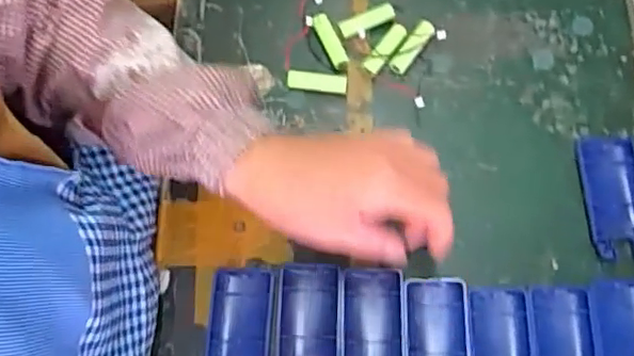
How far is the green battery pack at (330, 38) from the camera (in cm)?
51.4
